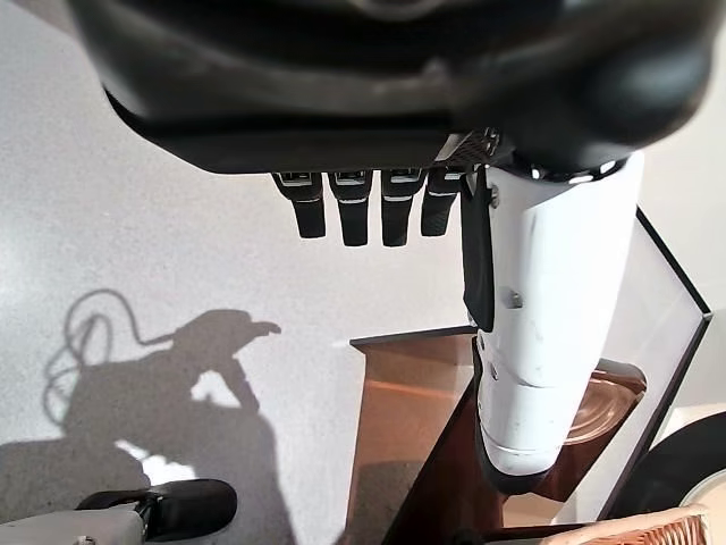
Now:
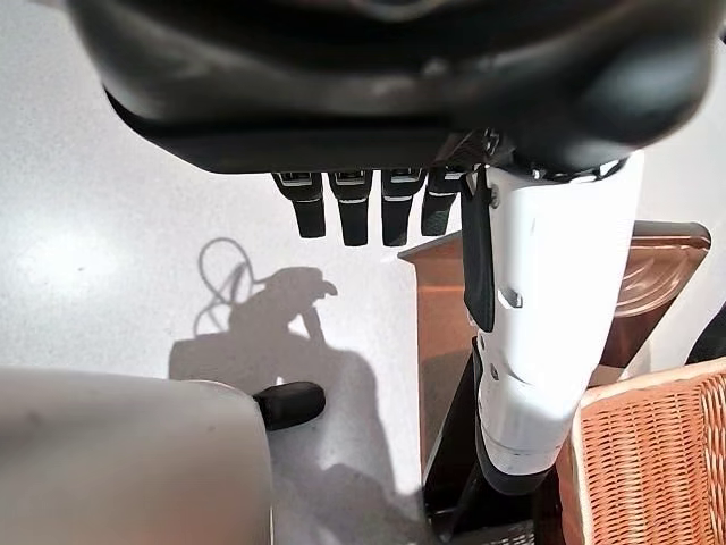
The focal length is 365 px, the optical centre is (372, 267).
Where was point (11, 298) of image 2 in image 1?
out of view
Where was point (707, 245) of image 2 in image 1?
[643, 388]
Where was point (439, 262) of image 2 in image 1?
[390, 357]
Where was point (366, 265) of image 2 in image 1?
[316, 347]
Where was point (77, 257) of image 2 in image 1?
out of view
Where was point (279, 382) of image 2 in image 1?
[186, 476]
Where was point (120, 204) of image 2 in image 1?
[53, 229]
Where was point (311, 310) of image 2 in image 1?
[244, 389]
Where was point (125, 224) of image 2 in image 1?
[50, 252]
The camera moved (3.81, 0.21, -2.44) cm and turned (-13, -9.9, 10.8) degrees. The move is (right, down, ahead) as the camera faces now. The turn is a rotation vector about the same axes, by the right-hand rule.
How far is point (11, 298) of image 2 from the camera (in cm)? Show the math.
Same point in image 1: out of view, so can't triangulate
Depth by eye ≈ 52.5 cm
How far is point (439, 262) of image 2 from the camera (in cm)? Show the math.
Same point in image 1: (390, 357)
Lens distortion: small
With the camera's turn undone = (390, 357) rotated by (13, 9.9, -10.8) degrees = (462, 263)
Shift in x = 462 - 439 = 23 px
Pixels from centre = 462 - 372 = 90 px
Depth = (focal length * move right - pixels from centre * move ahead) / shift = (365 * 3.81 - 90 * (-2.44)) / 23 = (1390.65 - (-219.6)) / 23 = 1610.25 / 23 = 70.0 cm
